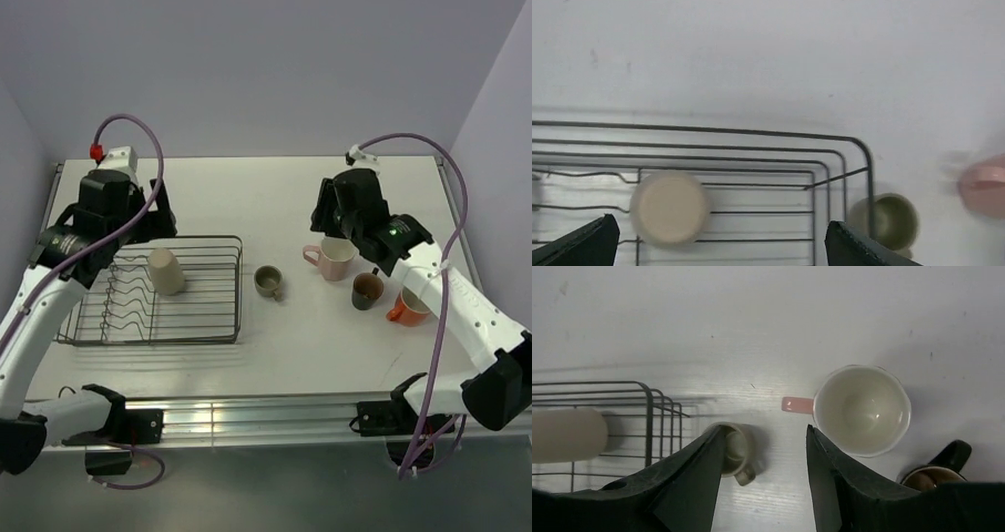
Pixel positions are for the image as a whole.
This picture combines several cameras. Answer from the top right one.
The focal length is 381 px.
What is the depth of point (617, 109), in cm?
41.7
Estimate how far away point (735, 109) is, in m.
0.443
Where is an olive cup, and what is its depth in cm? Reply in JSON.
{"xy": [891, 220], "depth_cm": 44.8}
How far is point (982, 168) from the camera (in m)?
0.423
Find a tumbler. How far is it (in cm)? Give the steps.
Position in the image: (670, 209)
Edges: (670, 171), (670, 248)
Span in pixels = 248 − 171 = 77 px
True span ≈ 5.9 cm
Distance from the camera = focal length × true span / span in pixels = 381 × 5.9 / 77 = 29.2 cm
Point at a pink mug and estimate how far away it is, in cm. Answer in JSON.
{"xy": [1004, 182], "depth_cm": 40.0}
